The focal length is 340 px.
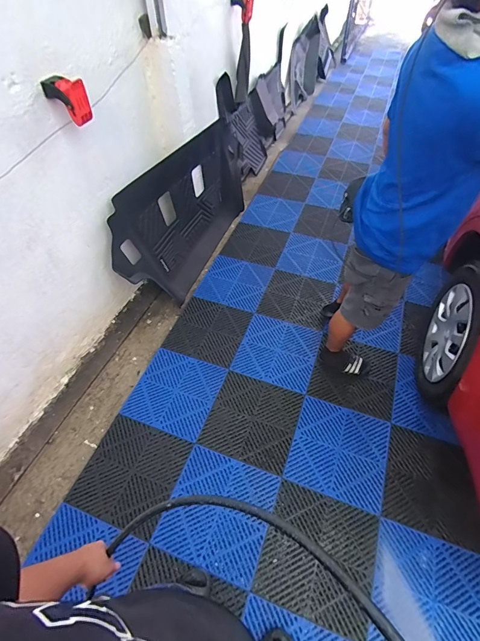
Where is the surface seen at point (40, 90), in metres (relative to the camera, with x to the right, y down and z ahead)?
(-0.714, -0.822, 1.232)

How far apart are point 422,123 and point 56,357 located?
170.7 cm

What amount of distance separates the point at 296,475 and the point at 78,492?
0.913 metres

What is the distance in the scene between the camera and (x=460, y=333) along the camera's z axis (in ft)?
4.509

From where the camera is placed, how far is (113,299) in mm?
1949

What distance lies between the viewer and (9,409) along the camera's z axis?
1494 millimetres

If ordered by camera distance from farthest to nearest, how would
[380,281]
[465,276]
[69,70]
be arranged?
[465,276] → [69,70] → [380,281]

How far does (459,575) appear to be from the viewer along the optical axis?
1.234 metres

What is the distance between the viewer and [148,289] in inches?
84.66

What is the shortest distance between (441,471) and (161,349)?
4.610 ft

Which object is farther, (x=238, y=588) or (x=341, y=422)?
(x=341, y=422)

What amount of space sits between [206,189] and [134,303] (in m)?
0.884

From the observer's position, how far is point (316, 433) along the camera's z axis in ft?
5.137

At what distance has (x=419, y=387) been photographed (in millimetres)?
1634

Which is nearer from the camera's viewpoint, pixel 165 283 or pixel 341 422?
pixel 341 422

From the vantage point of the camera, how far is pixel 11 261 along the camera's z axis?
53.00 inches

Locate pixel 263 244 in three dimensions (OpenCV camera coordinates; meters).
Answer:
(0.162, -0.527, 2.395)

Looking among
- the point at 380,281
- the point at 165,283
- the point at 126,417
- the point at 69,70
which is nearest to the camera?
the point at 380,281

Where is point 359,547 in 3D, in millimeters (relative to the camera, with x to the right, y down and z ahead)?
(448, 849, 1285)

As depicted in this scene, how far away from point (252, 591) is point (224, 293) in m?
1.446

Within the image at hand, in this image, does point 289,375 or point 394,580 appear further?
point 289,375

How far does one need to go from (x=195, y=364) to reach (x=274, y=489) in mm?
706

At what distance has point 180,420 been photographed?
63.60 inches
